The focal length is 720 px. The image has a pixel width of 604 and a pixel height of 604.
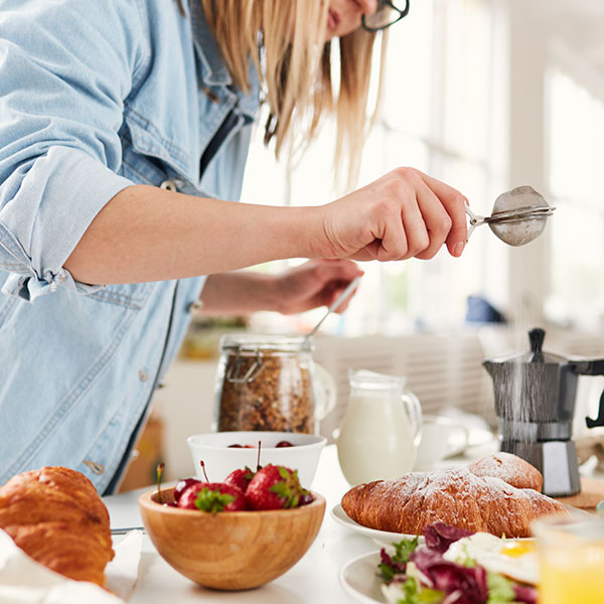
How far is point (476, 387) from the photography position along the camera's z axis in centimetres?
513

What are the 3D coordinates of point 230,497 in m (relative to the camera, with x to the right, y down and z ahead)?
(-0.06, 0.16, 0.59)

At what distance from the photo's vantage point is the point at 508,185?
611 centimetres

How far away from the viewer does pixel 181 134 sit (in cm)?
107

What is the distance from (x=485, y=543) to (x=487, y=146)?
5.80 metres

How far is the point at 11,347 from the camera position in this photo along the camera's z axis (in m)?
1.01

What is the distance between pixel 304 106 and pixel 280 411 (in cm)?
55

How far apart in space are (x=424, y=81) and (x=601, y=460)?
14.2 feet

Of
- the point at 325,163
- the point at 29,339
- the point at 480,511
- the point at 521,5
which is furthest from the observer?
the point at 521,5

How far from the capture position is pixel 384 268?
475cm

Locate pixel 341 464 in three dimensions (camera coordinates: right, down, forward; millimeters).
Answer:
(59, 243, 1077)

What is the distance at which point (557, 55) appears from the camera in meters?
6.89

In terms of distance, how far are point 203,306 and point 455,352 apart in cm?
355

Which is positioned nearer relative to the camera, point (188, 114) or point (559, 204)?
point (188, 114)

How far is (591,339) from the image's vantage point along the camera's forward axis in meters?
6.03

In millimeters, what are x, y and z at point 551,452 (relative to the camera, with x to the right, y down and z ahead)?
(352, 212, 1018)

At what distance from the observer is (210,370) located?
359cm

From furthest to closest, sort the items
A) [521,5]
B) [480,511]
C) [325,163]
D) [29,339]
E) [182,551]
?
[521,5] > [325,163] > [29,339] > [480,511] > [182,551]

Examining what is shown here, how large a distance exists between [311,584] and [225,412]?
1.45ft

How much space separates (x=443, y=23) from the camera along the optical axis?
17.4ft

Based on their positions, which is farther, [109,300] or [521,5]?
[521,5]

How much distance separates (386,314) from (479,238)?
1540 millimetres
